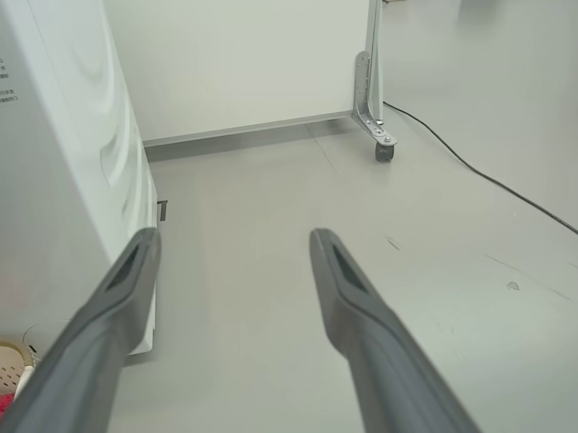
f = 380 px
**Depth reading at the spot at [334, 369] in centimetres? Reply in plain English.**
From the lens, the spot at [334, 369] is about 54.4 cm away.

**Would you say the spot at [473, 296] or the spot at [293, 368] is farther from the camera? Reply in plain English.**
Checking the spot at [473, 296] against the spot at [293, 368], the farther from the camera turns out to be the spot at [473, 296].

**Find the depth of the spot at [387, 424]. I need it in centimetres. Reply in plain English.**
The distance from the camera to the spot at [387, 424] is 6.5 cm.

**From where the camera stands, is the spot at [278, 425] or the spot at [75, 158] closer? Reply in plain English.**
In the comparison between the spot at [278, 425] and the spot at [75, 158], the closer to the camera is the spot at [75, 158].

**What distance separates the spot at [92, 329] from the camera in centimetres? Reply in plain English.**
Along the camera's viewing axis, the spot at [92, 329] is 6.9 cm out.

**How far is the spot at [473, 296] located from the spot at [387, 424] in centimetres? Reply in plain English.**
The vector from the spot at [473, 296] to the spot at [387, 424] has a length of 65.0 cm.

